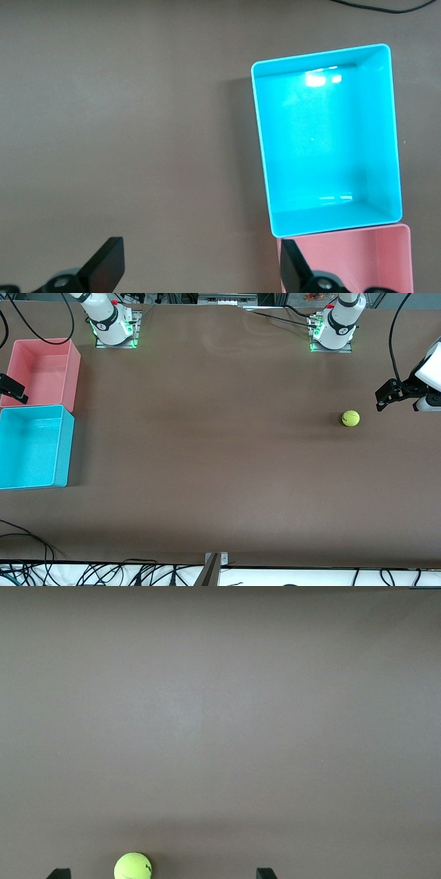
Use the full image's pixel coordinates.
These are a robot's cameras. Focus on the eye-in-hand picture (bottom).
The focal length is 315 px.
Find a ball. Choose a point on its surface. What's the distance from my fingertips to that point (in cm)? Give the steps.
Where the fingertips would meet: at (164, 874), depth ≈ 16.4 cm
Ball: at (134, 872), depth ≈ 52.5 cm
Forward = object depth - fingertip depth = 52.5 - 16.4 = 36.1 cm
Right of the fingertips ≈ -7.5 cm
Down from the fingertips ≈ 13.2 cm
Straight-line distance = √(forward² + right² + down²) = √(36.1² + (-7.5)² + 13.2²) = 39.2 cm
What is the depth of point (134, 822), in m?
0.579
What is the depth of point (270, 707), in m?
0.572
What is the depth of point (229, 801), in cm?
57.5
